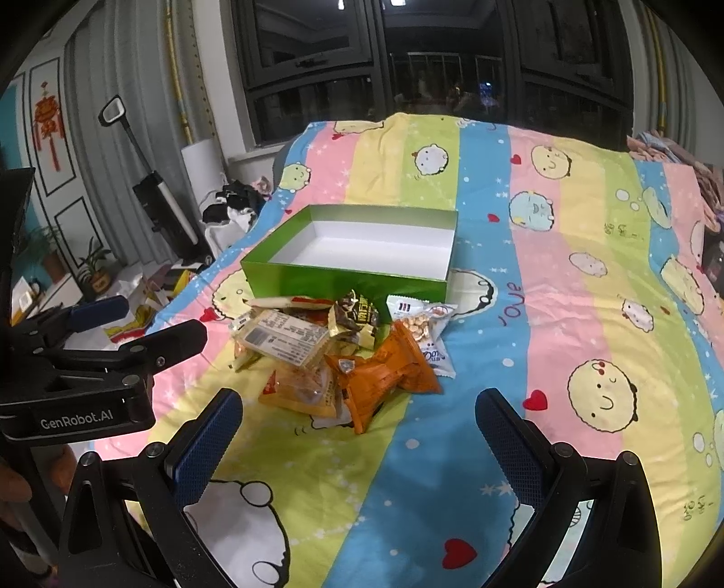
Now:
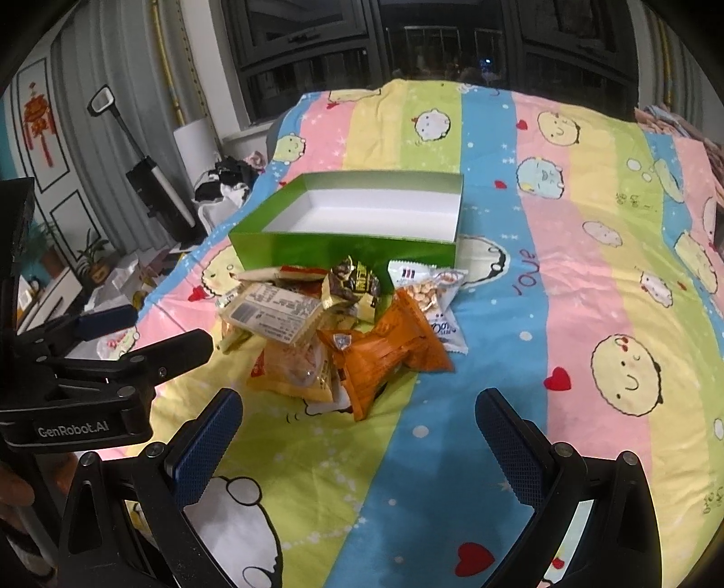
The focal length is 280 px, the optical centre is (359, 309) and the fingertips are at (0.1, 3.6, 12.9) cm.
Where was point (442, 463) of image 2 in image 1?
[432, 471]
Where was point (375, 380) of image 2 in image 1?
[374, 399]
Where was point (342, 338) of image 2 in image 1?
[346, 363]
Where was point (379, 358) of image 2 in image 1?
[378, 380]
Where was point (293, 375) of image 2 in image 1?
[302, 393]
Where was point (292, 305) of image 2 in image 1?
[301, 332]
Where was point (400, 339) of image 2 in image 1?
[396, 364]
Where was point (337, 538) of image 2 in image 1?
[340, 533]
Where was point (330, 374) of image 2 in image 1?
[334, 393]
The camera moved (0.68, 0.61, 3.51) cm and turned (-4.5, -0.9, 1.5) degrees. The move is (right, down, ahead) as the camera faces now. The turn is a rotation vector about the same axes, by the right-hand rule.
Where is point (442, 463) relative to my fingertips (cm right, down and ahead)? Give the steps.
Same point in image 1: (432, 471)
Lens distortion: too large to triangulate
Depth ≈ 16.8 cm
Right of the camera ≈ 5.8 cm
Down from the camera ≈ 10.7 cm
Offset = (right, down, depth) - fingertips = (5.8, 10.7, 16.8) - (0.1, 3.6, 12.9) = (5.7, 7.1, 3.9) cm
Between the fingers? no
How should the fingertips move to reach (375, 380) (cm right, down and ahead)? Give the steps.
Same point in image 1: (374, 399)
Lens distortion: small
Without the rotation = (374, 399) rotated by (4.5, 0.9, -1.5) degrees = (380, 375)
Disparity in x = 380 - 375 = 5 px, too small to triangulate
Depth ≈ 19.0 cm
Right of the camera = (x - centre x) · depth / focal length = (375 - 359) · 19.0 / 280 = 1.1 cm
Down from the camera = (y - centre y) · depth / focal length = (380 - 309) · 19.0 / 280 = 4.8 cm
Offset = (right, down, depth) - fingertips = (1.1, 4.8, 19.0) - (0.1, 3.6, 12.9) = (1.0, 1.2, 6.1) cm
Between the fingers? no
